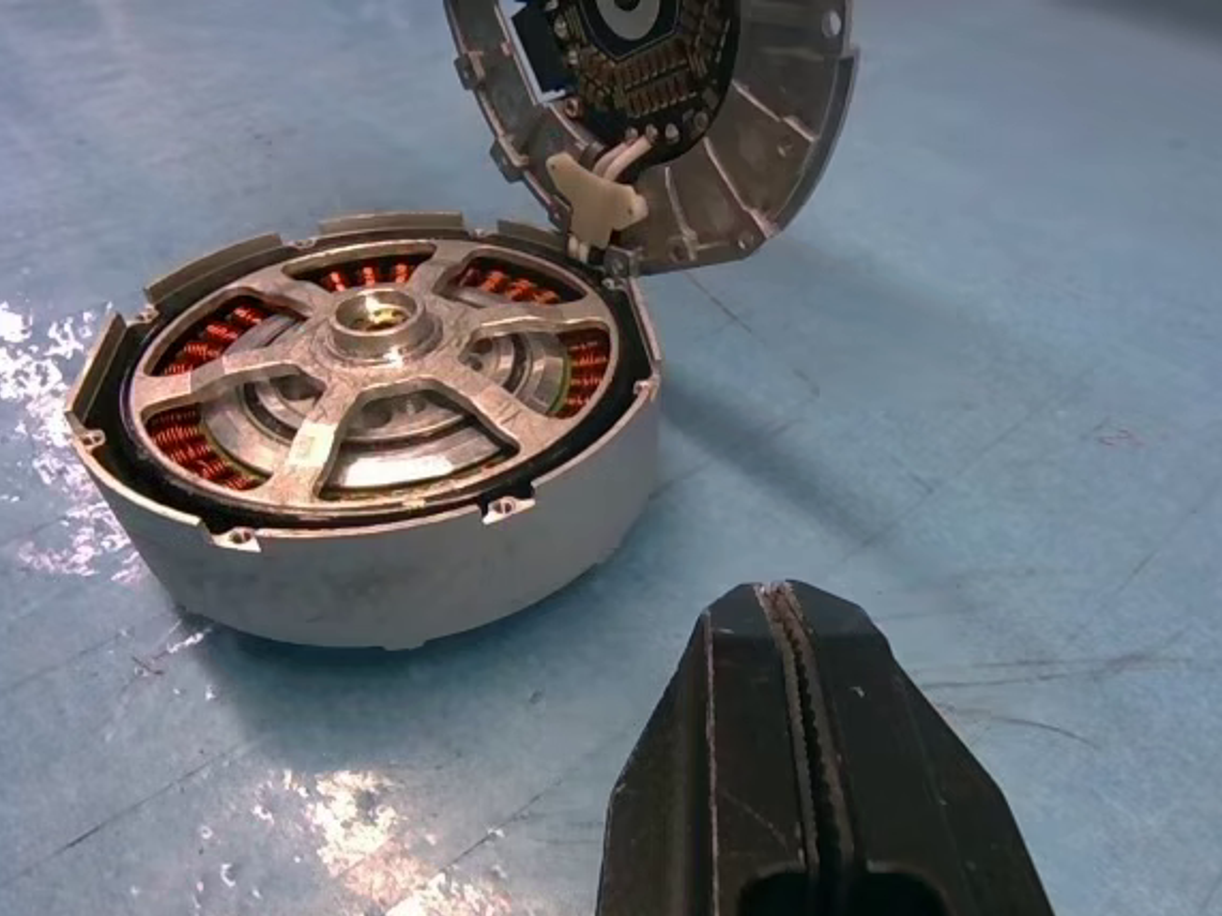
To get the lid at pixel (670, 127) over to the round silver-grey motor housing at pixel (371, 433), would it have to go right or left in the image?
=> Left.
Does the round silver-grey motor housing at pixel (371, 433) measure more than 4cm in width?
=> Yes.
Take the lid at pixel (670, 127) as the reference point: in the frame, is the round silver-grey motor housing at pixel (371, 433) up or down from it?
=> Down.
